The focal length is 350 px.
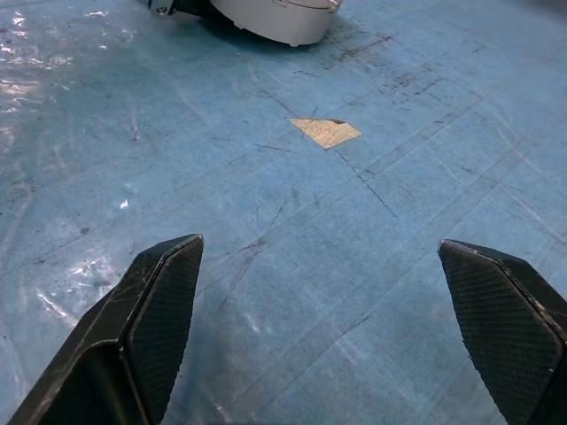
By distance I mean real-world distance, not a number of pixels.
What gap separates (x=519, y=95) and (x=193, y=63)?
0.664 ft

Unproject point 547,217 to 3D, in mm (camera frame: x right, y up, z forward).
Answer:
(121, -2, 157)

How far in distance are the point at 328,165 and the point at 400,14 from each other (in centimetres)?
19.2

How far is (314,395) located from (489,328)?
0.169ft

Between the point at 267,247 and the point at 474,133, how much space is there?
13.7 centimetres

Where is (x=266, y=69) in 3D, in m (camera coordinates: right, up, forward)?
(-0.008, 0.086, 0.209)

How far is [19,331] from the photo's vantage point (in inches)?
4.12

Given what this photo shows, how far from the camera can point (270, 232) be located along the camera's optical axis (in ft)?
0.447

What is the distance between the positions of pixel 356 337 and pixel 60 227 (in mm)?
113

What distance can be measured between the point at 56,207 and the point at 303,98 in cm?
13.2

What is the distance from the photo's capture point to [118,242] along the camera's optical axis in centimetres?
12.7

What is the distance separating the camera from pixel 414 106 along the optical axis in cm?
20.0

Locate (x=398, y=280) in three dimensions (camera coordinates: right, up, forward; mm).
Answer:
(44, -25, 129)

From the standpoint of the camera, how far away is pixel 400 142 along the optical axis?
0.180m

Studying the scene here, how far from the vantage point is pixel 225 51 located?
0.217 metres

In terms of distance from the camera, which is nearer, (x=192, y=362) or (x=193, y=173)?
(x=192, y=362)

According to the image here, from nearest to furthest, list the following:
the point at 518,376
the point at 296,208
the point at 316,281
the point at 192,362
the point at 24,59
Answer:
the point at 518,376 < the point at 192,362 < the point at 316,281 < the point at 296,208 < the point at 24,59

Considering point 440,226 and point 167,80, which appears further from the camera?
point 167,80

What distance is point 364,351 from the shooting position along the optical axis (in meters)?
0.111

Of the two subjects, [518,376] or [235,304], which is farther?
[235,304]

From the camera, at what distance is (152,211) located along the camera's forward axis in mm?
137

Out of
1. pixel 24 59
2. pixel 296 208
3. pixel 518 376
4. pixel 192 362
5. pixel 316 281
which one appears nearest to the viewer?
pixel 518 376

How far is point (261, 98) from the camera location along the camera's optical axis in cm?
19.1
